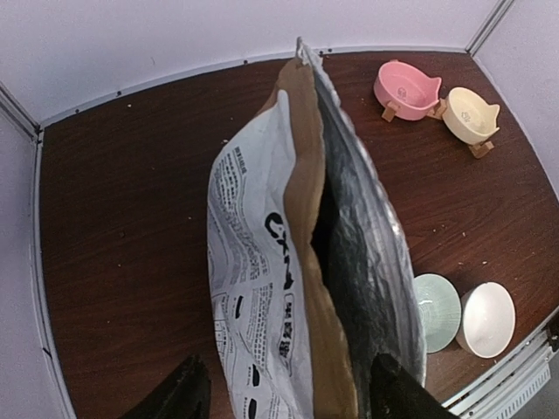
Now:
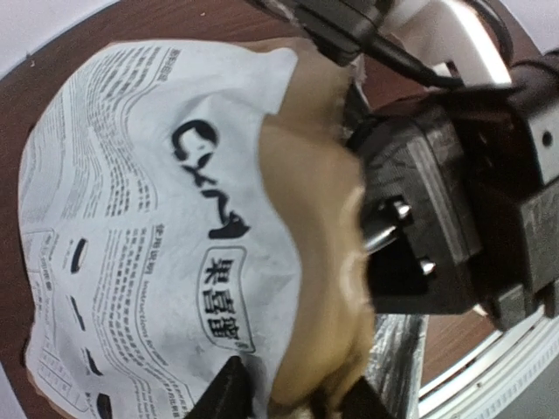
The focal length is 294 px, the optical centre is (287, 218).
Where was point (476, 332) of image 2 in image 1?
[470, 372]
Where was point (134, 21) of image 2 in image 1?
[232, 97]
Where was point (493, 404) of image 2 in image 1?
out of view
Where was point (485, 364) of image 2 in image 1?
[476, 397]
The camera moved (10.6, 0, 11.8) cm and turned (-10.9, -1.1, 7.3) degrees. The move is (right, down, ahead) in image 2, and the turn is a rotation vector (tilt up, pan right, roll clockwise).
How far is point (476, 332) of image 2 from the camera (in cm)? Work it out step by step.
Same point in image 1: (470, 372)
Lens distortion: too large to triangulate
Depth ≈ 29.6 cm
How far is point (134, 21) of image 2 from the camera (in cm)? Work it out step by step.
Same point in image 1: (232, 97)
Lens distortion: too large to triangulate
Depth ≈ 33.5 cm
